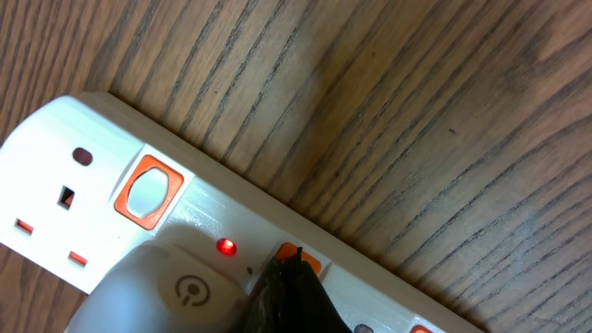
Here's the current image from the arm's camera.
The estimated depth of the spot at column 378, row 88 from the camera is 10 centimeters.
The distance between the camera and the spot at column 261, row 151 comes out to 12 centimeters.
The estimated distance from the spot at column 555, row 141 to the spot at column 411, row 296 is 7 centimeters.
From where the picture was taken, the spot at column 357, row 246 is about 12 centimeters away.
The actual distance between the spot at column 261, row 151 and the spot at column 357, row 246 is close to 5 centimeters.
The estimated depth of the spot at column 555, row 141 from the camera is 10 centimeters.
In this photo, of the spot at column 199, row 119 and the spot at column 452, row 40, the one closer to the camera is the spot at column 452, row 40.
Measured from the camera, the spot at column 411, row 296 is 11 centimeters away.
